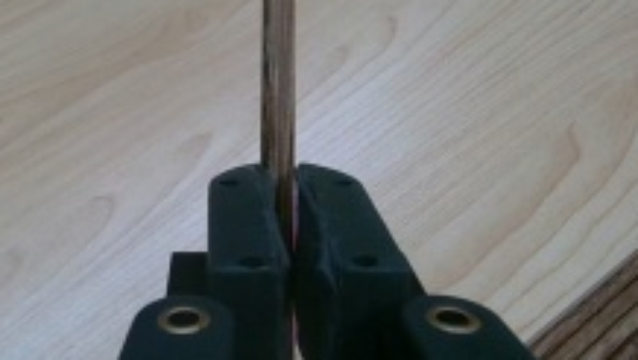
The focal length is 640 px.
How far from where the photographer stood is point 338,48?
0.310m

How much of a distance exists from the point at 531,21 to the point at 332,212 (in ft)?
0.911

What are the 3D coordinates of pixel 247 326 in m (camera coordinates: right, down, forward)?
(-0.009, 0.018, 0.079)

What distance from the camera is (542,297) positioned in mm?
259

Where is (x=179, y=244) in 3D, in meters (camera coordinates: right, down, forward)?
(-0.055, 0.025, 0.244)

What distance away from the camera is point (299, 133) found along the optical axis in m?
0.281

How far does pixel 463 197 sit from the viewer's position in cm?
27.7

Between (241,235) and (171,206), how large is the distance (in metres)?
0.172

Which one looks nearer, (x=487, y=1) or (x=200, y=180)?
(x=200, y=180)

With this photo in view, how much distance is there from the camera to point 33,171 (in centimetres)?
24.8

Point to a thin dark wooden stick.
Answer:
(276,7)

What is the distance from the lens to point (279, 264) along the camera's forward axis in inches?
3.23

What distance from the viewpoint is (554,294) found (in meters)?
0.261

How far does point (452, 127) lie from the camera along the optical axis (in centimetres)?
29.6

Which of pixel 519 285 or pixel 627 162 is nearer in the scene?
pixel 519 285

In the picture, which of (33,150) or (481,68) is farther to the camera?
(481,68)

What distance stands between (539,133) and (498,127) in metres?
0.018
